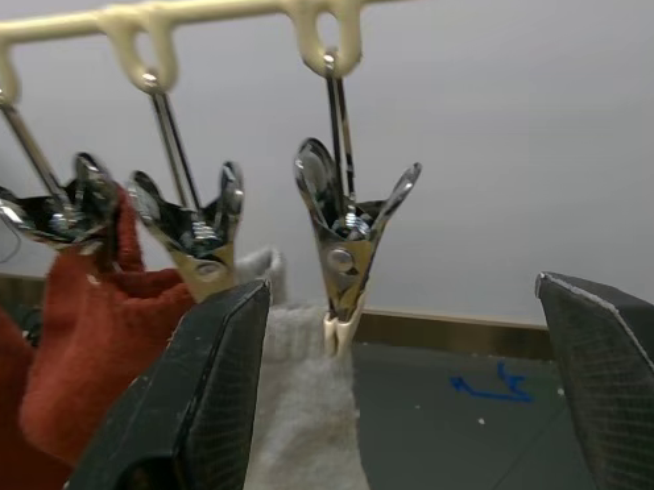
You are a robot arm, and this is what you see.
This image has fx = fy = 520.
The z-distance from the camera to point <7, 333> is 0.243m.
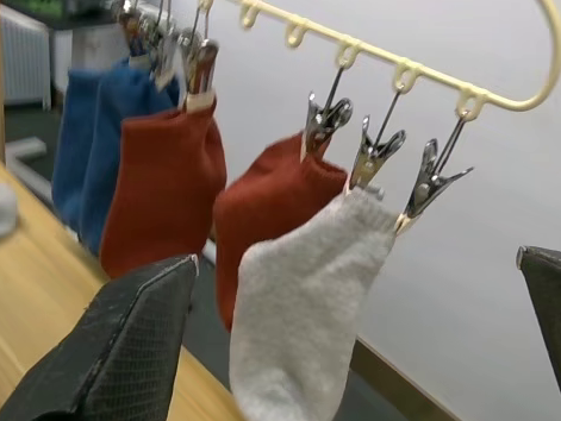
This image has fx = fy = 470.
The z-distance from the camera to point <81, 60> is 1.144m.
